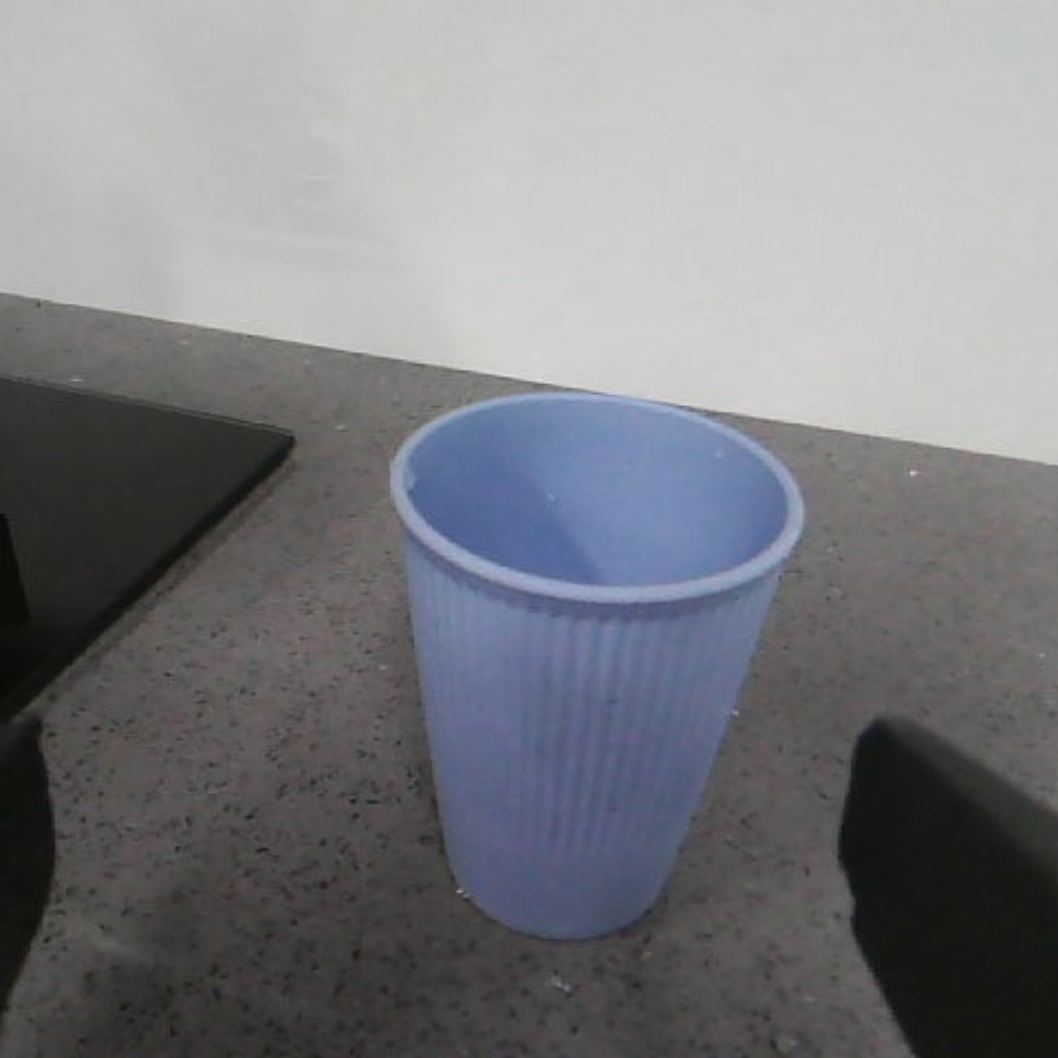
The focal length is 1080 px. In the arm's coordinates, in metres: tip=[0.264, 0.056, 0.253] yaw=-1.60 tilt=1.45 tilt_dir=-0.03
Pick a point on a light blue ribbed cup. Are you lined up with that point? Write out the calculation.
Light blue ribbed cup: at (596, 664)
Going straight down, the gripper lands: below the picture
Gap right in the picture ≈ 0.023 m
Gap up in the picture ≈ 0.068 m
Picture right, in the arm's axes = (cos(yaw), sin(yaw)) = (cos(-1.60), sin(-1.60)) = (-0.029, -1.000)
Picture up, in the arm's axes = (-sin(yaw), cos(yaw)) = (1.000, -0.029)
Move = gap right · picture right + gap up · picture up = 0.023 · (-0.029, -1.000) + 0.068 · (1.000, -0.029) = (0.067, -0.025) m
New position = tip + move = (0.264, 0.056) + (0.067, -0.025) = (0.331, 0.031) m
Distance to move = √(0.067² + (-0.025)²) = 0.072 m
Lined up (within 0.02 m)? 0.072 ≥ 0.02, so no
